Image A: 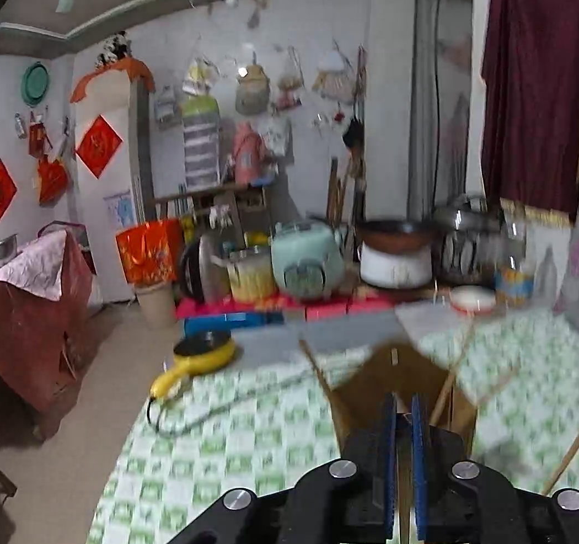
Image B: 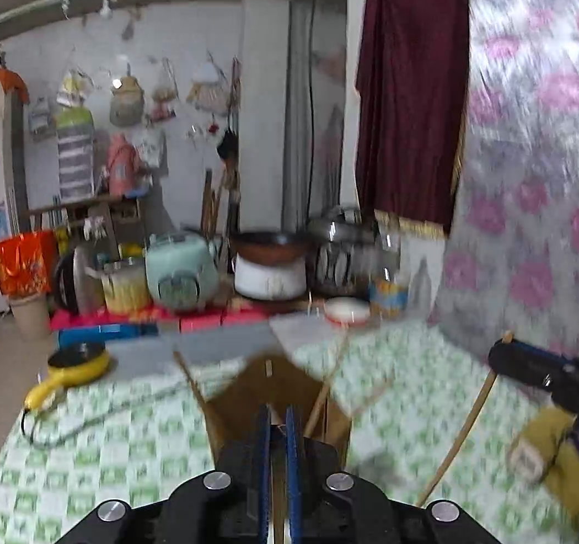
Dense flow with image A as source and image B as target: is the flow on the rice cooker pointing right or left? Left.
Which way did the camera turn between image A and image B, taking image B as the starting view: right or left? Left.
